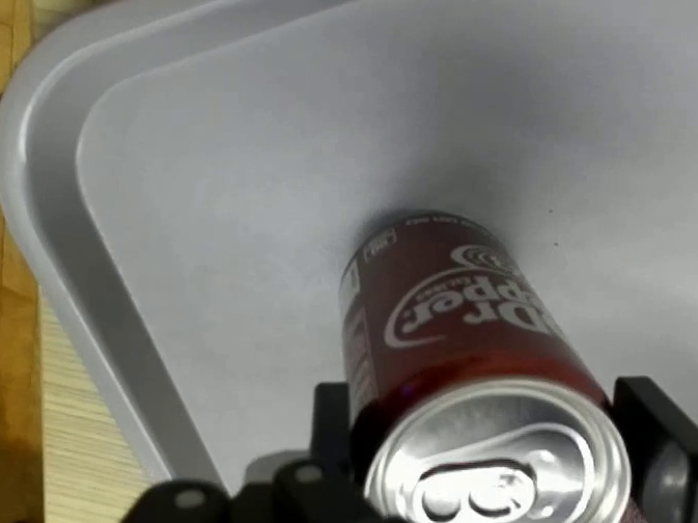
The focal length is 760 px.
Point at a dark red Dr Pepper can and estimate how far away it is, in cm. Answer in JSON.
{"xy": [487, 444], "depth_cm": 15.0}
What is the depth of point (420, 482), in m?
0.152
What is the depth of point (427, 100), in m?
0.218
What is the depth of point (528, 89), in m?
0.212
